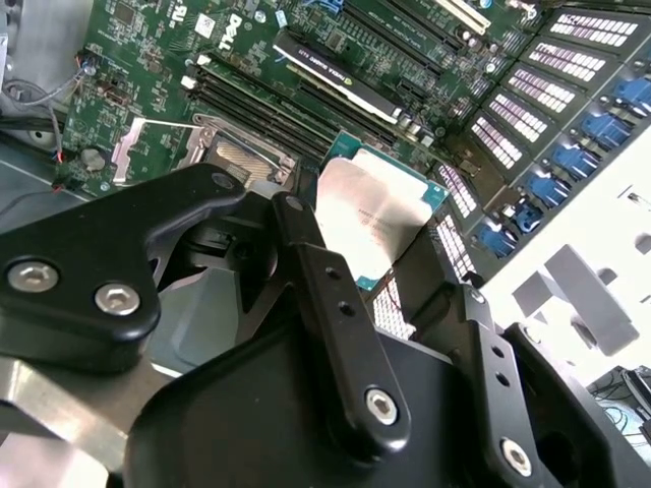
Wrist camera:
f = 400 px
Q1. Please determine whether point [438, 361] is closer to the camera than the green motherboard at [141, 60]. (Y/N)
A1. Y

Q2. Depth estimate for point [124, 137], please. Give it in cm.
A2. 28.1cm

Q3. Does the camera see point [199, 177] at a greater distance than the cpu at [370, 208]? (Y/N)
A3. N

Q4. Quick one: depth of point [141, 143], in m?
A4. 0.342m

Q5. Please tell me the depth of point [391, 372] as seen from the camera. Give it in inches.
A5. 2.8in

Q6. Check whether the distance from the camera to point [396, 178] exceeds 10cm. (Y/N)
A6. Y

